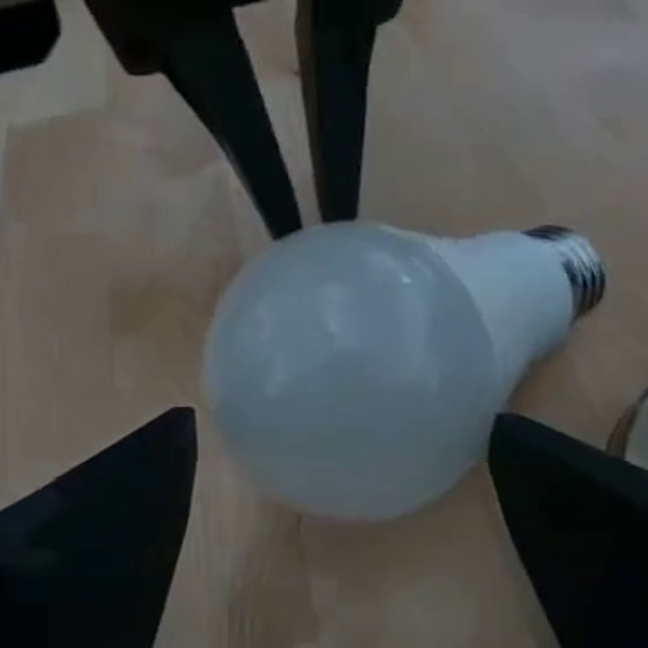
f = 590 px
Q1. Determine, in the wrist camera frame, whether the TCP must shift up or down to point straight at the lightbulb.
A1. Up.

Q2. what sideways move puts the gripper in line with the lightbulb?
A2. Right 0.3 centimetres.

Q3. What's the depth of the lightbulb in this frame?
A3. 9.8 centimetres.

